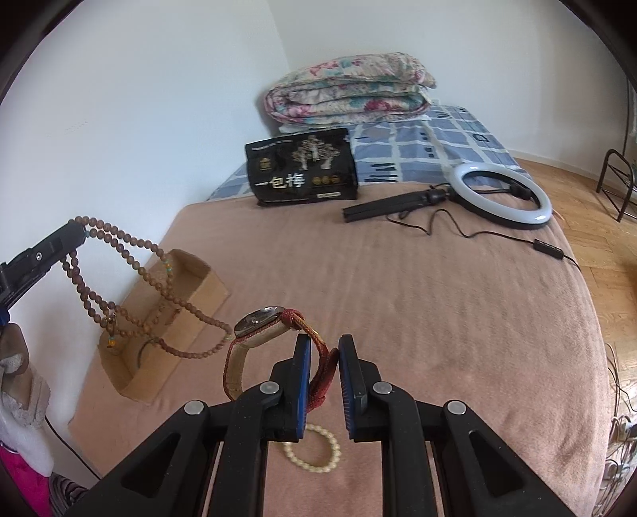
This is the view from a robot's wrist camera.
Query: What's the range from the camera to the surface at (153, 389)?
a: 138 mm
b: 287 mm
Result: b
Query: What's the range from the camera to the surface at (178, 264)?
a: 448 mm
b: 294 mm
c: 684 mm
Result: a
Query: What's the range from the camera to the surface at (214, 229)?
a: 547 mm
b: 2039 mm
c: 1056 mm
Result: a
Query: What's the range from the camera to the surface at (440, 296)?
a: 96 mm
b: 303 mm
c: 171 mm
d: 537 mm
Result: b
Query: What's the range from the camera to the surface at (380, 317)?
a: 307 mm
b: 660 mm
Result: a
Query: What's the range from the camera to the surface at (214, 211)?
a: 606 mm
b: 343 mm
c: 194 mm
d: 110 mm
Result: a
